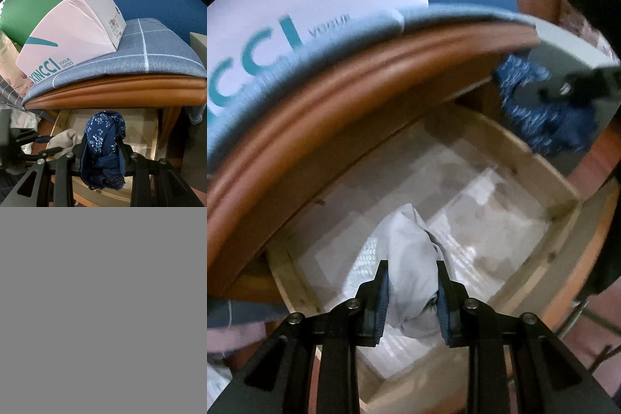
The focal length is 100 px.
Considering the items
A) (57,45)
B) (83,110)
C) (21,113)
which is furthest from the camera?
(21,113)

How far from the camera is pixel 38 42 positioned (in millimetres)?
129

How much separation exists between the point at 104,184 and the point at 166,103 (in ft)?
0.329

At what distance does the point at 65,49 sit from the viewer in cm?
14.4

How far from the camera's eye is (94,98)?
4.55 inches

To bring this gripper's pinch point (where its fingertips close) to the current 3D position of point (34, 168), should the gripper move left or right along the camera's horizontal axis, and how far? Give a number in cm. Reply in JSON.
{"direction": "left", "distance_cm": 5.3}

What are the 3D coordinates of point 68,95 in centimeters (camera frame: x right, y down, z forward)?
(-5.0, -1.2, 13.5)

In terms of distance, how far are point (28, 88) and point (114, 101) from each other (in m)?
0.818

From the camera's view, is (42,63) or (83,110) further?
(83,110)

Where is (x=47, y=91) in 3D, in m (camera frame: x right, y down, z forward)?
(-0.106, -0.024, 0.165)

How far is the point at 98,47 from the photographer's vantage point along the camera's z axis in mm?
131

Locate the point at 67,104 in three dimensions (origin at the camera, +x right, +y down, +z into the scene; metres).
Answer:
(-0.056, 0.001, 0.145)

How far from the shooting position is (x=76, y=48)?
0.459ft

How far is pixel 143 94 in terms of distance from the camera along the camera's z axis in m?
0.087

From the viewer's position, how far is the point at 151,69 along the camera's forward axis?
72mm

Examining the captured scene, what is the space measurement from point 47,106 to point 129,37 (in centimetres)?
21.7

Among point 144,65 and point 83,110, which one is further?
point 83,110

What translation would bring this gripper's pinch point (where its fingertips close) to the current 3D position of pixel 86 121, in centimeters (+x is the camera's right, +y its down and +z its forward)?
(-6.8, 2.9, 25.6)

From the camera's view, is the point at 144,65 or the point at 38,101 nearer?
the point at 144,65

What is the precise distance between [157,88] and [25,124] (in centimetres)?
129.2

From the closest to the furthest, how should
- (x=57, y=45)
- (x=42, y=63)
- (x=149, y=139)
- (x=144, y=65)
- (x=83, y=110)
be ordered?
(x=144, y=65), (x=57, y=45), (x=42, y=63), (x=149, y=139), (x=83, y=110)

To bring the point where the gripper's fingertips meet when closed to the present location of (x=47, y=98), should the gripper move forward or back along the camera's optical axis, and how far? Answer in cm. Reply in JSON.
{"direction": "forward", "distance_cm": 4.1}

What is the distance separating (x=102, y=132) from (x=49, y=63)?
192 millimetres

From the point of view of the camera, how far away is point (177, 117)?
0.483ft

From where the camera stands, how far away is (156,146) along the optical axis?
16.9 centimetres

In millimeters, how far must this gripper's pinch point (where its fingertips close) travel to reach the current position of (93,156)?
44
